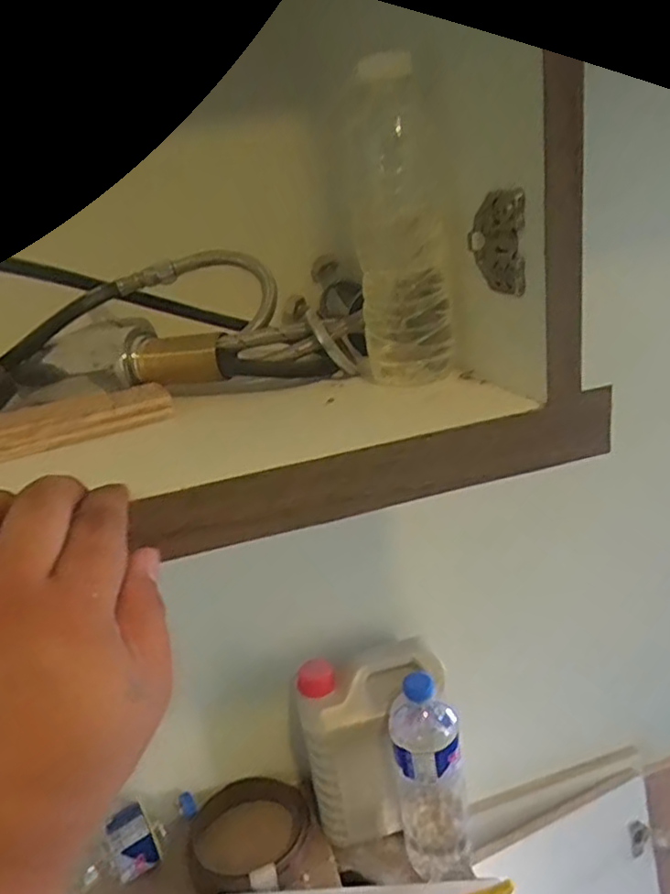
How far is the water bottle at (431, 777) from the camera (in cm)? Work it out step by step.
Opposite edges: (418, 671), (439, 881)
Actual size: about 24.1 cm
Size in the image = sqrt((439 - 418)^2 + (881 - 671)^2) = 211 px
Focal length: about 640 px
Distance from the camera = focal length * actual size / size in the image = 640 * 24.1 / 211 = 73.1 cm
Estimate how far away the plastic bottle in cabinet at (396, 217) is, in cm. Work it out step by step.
Opposite edges: (373, 54), (420, 384)
Actual size: about 20.4 cm
Size in the image = sqrt((420 - 373)^2 + (384 - 54)^2) = 333 px
Distance from the camera = focal length * actual size / size in the image = 640 * 20.4 / 333 = 39.2 cm
